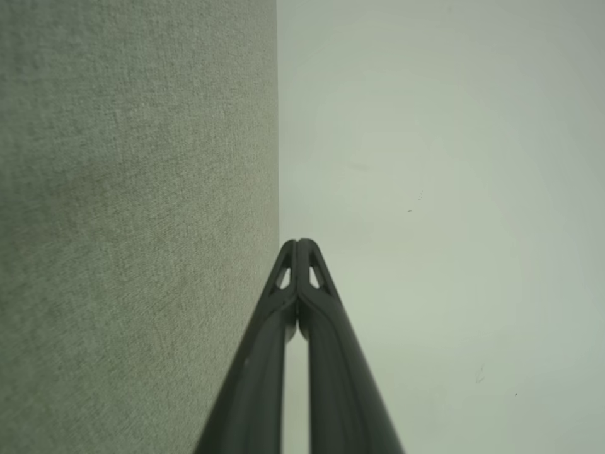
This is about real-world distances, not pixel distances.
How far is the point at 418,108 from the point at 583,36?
0.777ft

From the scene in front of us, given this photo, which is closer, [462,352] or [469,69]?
[469,69]

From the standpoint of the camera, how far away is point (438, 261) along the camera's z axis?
0.532 metres

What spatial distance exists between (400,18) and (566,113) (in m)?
0.280

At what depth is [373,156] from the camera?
1.654ft

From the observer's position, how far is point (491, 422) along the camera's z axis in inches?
22.97

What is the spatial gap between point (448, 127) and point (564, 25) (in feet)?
0.649

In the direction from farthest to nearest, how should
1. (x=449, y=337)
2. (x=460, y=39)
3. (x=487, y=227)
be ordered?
1. (x=449, y=337)
2. (x=487, y=227)
3. (x=460, y=39)

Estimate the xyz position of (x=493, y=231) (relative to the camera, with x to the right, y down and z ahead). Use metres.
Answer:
(0.312, 0.007, 0.503)

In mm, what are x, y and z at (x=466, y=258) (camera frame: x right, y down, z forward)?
(280, 55, 523)

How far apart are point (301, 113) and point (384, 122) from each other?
0.133 m

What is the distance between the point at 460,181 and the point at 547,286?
23.9 centimetres

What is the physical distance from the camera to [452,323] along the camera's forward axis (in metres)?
0.553

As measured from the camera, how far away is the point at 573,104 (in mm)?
442

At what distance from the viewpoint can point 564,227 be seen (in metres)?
0.483

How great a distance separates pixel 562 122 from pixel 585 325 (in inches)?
13.68

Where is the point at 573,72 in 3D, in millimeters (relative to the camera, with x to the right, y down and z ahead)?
(384, -220, 432)

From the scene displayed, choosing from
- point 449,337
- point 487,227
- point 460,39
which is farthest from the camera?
point 449,337

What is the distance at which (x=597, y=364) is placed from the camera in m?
0.525

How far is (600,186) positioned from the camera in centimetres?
46.2

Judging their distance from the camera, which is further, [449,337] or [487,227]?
[449,337]

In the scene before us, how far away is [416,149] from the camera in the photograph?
0.491m

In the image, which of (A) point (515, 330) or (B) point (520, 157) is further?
(A) point (515, 330)
